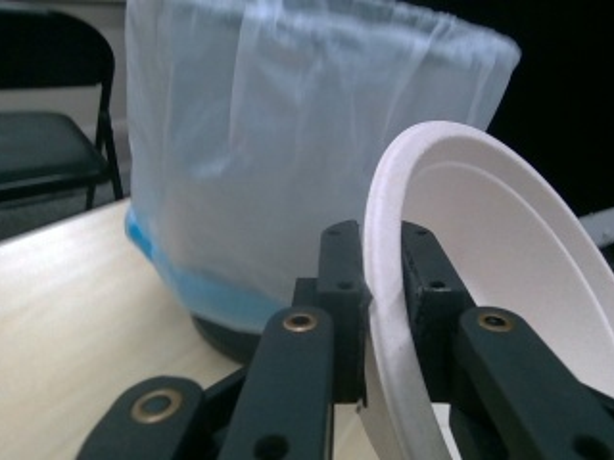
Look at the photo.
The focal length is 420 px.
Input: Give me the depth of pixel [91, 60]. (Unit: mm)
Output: 948 mm
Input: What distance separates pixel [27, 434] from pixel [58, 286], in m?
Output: 0.142 m
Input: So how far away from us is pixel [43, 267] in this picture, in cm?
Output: 40.6 cm
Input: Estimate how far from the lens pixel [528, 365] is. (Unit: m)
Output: 0.058 m
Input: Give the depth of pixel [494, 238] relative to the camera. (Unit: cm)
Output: 18.9 cm
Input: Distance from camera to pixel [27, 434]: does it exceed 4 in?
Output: yep
